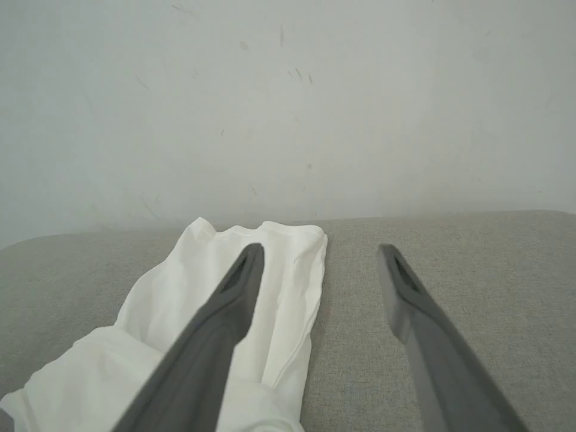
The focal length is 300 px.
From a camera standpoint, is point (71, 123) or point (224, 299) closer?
point (224, 299)

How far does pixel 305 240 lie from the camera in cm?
37.0

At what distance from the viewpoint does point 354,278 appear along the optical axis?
0.337 meters

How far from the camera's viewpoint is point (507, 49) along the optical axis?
1.305 ft

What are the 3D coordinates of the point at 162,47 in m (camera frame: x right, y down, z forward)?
(-0.206, -0.277, 0.504)

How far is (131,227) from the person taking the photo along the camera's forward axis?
74.8 centimetres

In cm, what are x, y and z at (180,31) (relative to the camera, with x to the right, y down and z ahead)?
(-17.0, -29.4, 48.4)

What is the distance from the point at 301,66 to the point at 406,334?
48.2 centimetres

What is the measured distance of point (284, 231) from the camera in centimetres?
40.4

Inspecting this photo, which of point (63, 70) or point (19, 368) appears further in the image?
point (63, 70)

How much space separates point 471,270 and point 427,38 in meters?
0.345

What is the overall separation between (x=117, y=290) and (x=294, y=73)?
16.15 inches

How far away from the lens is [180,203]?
0.680 m

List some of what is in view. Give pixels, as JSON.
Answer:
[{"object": "garment", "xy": [180, 324]}]

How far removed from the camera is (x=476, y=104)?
447 millimetres

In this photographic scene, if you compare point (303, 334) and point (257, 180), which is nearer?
point (303, 334)

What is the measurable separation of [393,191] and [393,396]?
40.9 cm

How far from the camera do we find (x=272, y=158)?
57.4cm
